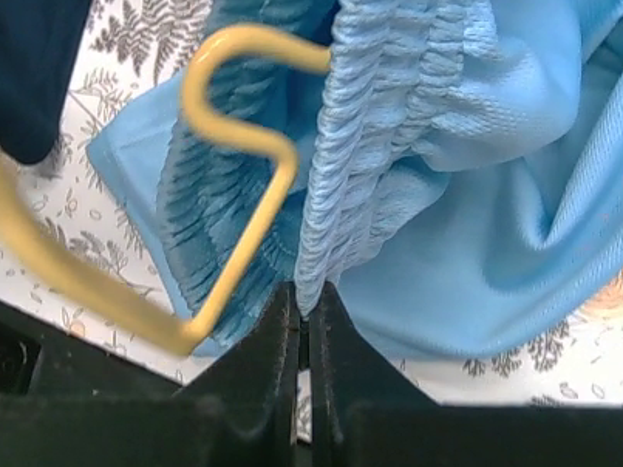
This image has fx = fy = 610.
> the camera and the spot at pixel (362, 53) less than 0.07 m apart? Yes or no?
No.
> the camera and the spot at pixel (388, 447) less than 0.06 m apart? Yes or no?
Yes.
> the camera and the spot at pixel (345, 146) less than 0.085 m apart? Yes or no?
No.
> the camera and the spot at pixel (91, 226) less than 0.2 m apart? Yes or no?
No.
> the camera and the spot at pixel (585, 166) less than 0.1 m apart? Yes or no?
No.
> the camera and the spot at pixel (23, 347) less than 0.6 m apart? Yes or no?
Yes.
